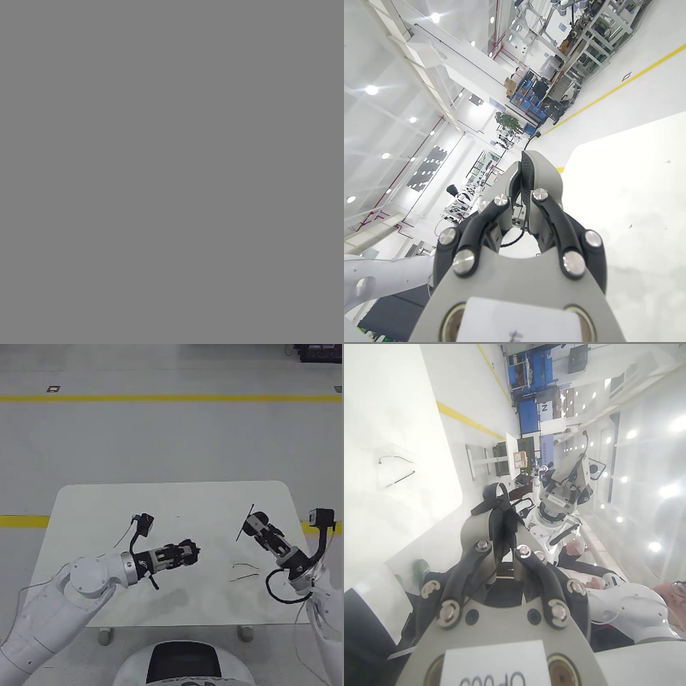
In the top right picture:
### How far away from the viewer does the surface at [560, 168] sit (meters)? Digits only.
2.497

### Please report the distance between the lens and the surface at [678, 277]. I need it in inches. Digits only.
10.9

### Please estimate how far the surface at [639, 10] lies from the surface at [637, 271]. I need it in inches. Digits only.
186.1

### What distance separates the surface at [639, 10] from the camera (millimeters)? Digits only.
2573

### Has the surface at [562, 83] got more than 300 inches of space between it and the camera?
no

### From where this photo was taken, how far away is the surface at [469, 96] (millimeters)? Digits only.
7337

